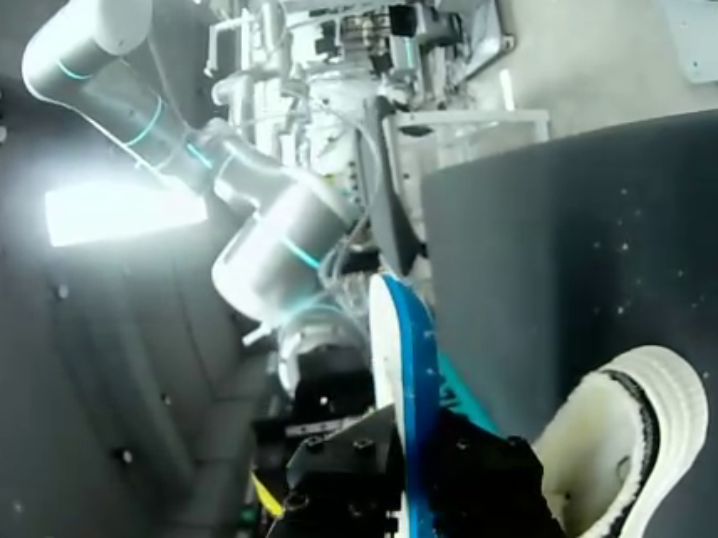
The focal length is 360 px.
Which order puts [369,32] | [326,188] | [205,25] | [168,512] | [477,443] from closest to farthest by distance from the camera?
[477,443] < [326,188] < [168,512] < [369,32] < [205,25]

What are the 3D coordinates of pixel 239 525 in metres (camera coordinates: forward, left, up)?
(2.603, 1.257, -2.396)

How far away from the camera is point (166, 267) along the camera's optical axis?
3.627 m

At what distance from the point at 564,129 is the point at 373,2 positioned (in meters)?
1.304

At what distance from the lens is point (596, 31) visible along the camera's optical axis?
782 millimetres

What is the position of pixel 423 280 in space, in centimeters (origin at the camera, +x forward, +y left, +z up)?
(140.6, -25.8, -4.7)

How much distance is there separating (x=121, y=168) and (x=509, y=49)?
324.6 cm

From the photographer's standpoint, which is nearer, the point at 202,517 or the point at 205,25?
the point at 202,517

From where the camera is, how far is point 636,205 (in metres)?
0.148

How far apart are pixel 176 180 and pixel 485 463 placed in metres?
0.659

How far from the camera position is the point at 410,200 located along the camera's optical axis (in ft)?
4.266

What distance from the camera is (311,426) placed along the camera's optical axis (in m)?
0.237

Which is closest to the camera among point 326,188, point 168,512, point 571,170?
point 571,170

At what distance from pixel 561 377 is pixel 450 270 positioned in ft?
1.123

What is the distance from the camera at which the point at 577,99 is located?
3.302ft

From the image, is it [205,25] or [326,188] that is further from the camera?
[205,25]

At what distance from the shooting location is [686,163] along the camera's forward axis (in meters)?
0.106

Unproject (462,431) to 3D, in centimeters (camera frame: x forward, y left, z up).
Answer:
(8.8, -2.8, -4.5)

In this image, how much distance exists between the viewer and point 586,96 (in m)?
0.958

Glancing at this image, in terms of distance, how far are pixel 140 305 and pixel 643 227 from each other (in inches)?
147.00

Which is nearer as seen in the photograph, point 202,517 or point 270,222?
point 270,222

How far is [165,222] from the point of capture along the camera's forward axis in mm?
2573

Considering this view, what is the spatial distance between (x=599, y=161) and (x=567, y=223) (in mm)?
61
